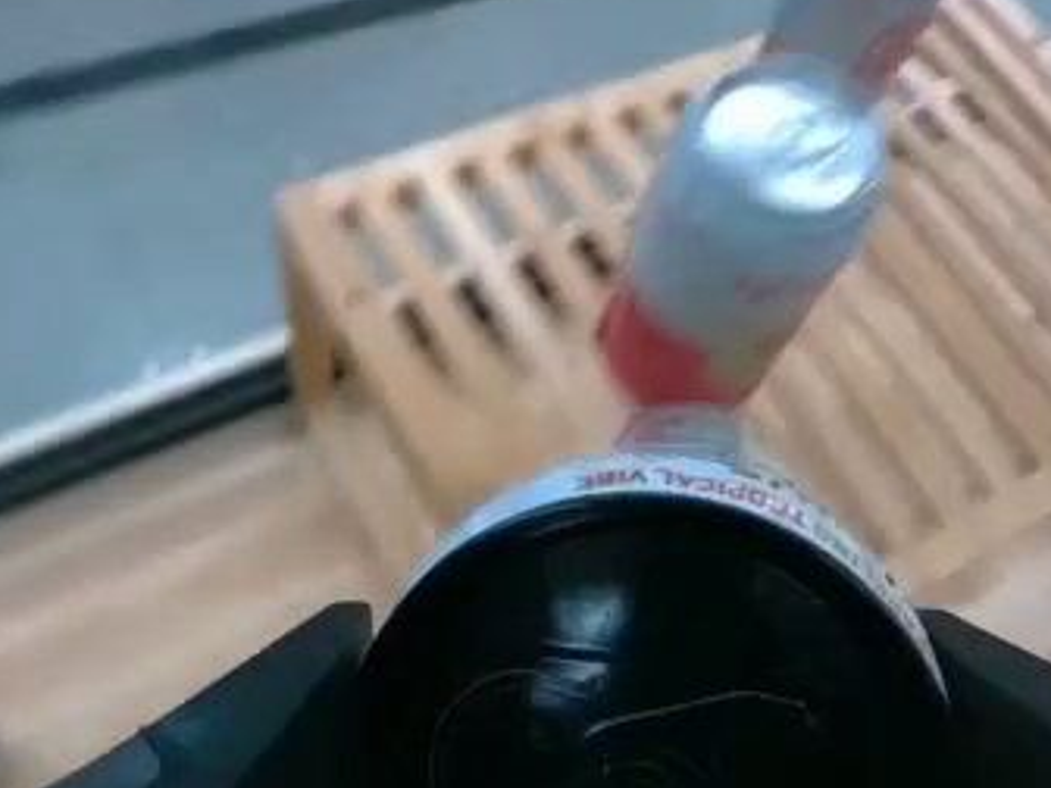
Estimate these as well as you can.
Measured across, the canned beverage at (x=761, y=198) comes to 58 mm.
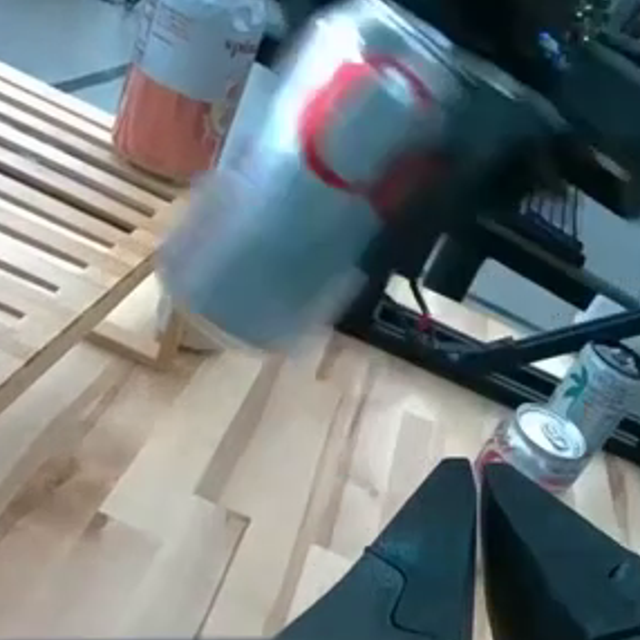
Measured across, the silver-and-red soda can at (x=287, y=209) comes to 52 mm.
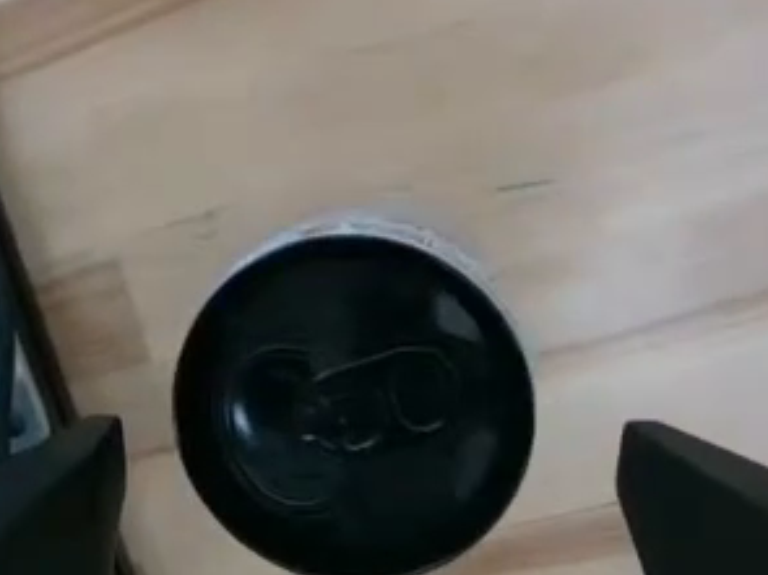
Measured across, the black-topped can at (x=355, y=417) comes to 54 mm.
